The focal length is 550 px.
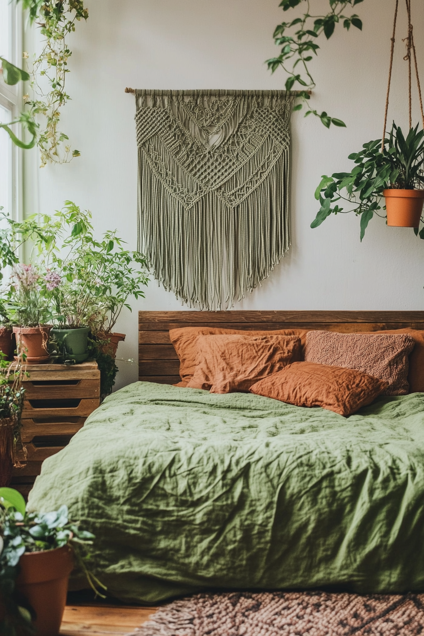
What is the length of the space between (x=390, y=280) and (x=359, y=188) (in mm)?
625

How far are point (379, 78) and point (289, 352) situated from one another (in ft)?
5.26

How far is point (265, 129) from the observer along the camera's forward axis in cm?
296

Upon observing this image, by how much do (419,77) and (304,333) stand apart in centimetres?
154

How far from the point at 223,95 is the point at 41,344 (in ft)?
5.32

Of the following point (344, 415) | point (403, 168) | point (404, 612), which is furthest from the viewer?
point (403, 168)

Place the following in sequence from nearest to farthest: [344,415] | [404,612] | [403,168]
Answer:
[404,612] → [344,415] → [403,168]

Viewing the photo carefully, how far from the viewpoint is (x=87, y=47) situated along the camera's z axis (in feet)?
9.61

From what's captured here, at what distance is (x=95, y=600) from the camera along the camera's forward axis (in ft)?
5.40

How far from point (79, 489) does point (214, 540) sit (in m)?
0.42

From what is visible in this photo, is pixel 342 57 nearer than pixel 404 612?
No

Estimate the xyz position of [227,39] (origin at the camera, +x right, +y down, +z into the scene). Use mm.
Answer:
(85, -1499, 2941)

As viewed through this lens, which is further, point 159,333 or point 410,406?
point 159,333

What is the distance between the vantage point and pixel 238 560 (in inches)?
63.2

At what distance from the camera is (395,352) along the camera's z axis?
2609 mm

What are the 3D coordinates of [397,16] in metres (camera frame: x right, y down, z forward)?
(1.00, -1.63, 2.96)

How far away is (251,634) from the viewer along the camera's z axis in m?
1.47

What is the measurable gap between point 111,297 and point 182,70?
1.29m

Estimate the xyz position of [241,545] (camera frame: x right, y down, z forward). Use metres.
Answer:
(0.09, 0.67, 1.60)

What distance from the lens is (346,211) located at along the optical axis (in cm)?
304

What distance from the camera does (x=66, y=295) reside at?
2615mm

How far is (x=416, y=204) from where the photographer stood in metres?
2.71
